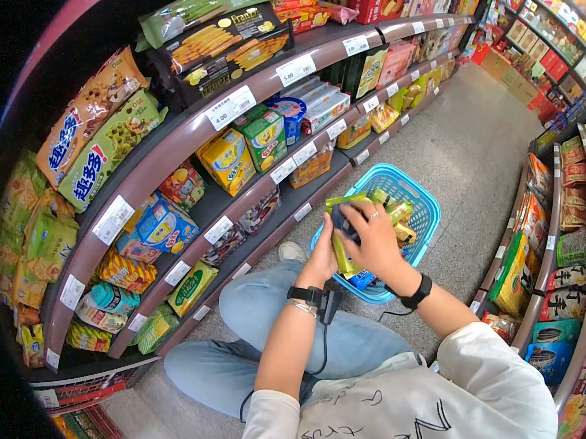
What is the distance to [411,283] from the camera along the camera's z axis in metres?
0.325

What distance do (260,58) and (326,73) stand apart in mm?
433

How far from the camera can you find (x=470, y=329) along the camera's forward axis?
0.250m

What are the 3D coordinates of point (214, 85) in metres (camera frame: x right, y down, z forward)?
(-0.120, -0.188, 0.268)

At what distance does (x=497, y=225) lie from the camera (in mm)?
915

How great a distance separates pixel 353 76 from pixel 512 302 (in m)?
1.103

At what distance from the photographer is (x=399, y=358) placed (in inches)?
14.41

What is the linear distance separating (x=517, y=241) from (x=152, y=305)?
1.490m

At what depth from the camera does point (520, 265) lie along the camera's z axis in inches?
24.21

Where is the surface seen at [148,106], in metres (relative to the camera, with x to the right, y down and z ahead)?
(-0.223, -0.163, 0.254)

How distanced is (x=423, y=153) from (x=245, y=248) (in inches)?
41.09

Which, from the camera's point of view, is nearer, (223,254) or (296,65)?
(296,65)

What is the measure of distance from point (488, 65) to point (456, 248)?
2.584 m

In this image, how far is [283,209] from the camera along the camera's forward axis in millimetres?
849

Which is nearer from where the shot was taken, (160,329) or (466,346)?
(466,346)

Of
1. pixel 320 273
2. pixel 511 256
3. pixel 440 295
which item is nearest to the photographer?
pixel 440 295

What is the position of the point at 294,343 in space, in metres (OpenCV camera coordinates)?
(-0.005, 0.198, 0.324)

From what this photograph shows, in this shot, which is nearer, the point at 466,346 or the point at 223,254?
the point at 466,346

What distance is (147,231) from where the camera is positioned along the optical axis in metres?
0.391

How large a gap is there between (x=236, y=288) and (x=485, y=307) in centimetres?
99.0

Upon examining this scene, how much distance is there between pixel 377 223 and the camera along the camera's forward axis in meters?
0.348

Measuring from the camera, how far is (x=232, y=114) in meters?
0.311

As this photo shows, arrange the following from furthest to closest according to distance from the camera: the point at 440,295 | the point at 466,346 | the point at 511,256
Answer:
the point at 511,256
the point at 440,295
the point at 466,346
